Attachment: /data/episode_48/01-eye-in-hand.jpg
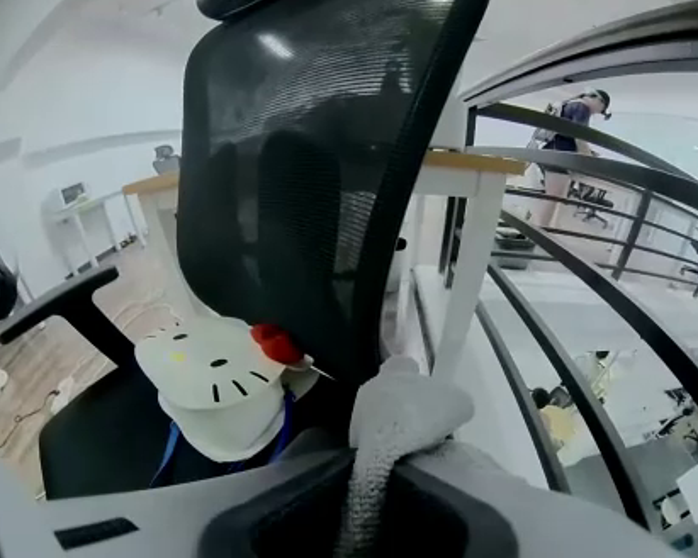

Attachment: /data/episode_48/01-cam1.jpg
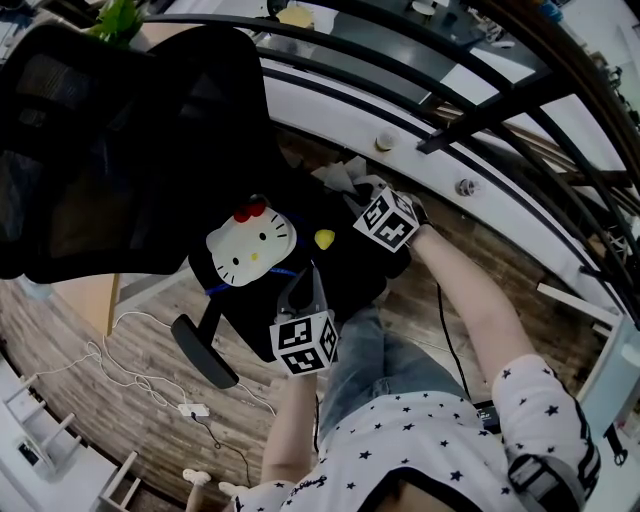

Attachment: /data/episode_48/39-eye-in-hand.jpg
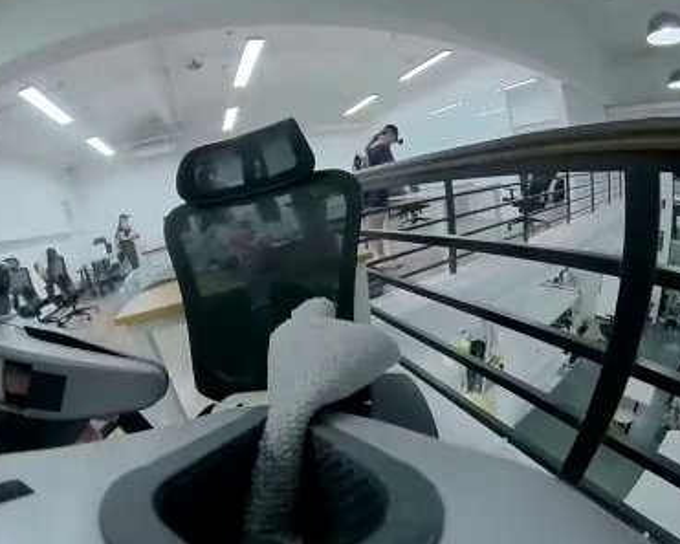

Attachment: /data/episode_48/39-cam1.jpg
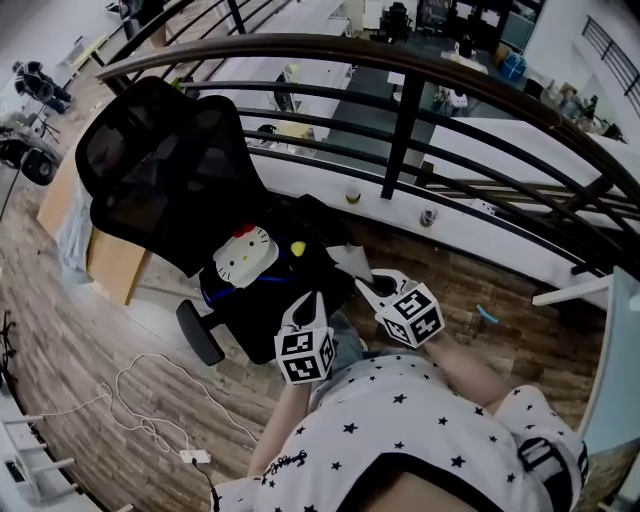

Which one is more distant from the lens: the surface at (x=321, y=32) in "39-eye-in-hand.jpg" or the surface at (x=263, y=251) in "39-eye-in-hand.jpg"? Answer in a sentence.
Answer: Given the surface at (x=321, y=32) in "39-eye-in-hand.jpg" and the surface at (x=263, y=251) in "39-eye-in-hand.jpg", the farther one from the lens is the surface at (x=321, y=32) in "39-eye-in-hand.jpg".
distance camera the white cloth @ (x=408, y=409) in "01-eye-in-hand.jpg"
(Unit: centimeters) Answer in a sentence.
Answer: The z-distance from the camera to the white cloth @ (x=408, y=409) in "01-eye-in-hand.jpg" is 9.4 cm.
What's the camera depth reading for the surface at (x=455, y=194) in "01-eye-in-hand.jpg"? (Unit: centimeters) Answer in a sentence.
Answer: Along the camera's viewing axis, the surface at (x=455, y=194) in "01-eye-in-hand.jpg" is 41.4 cm out.
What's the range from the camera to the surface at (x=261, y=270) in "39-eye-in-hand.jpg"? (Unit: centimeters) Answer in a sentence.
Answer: The range from the camera to the surface at (x=261, y=270) in "39-eye-in-hand.jpg" is 62.9 cm.
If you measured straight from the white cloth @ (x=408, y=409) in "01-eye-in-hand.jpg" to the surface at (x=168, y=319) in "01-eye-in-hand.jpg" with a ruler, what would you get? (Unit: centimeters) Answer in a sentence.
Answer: The white cloth @ (x=408, y=409) in "01-eye-in-hand.jpg" and the surface at (x=168, y=319) in "01-eye-in-hand.jpg" are 170.0 cm apart.
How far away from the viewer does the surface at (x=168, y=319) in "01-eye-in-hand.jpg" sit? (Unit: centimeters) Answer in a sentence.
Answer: Judging by eye, the surface at (x=168, y=319) in "01-eye-in-hand.jpg" is 137.2 cm from the camera.
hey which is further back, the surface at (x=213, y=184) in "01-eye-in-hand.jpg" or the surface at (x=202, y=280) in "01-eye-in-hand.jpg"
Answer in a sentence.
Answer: Of the surface at (x=213, y=184) in "01-eye-in-hand.jpg" and the surface at (x=202, y=280) in "01-eye-in-hand.jpg", the more remote from the camera is the surface at (x=202, y=280) in "01-eye-in-hand.jpg".
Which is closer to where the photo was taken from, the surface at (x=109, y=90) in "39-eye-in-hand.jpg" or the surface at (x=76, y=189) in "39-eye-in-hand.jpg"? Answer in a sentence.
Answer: From the camera's viewpoint, the closer of the surface at (x=109, y=90) in "39-eye-in-hand.jpg" and the surface at (x=76, y=189) in "39-eye-in-hand.jpg" is the surface at (x=109, y=90) in "39-eye-in-hand.jpg".
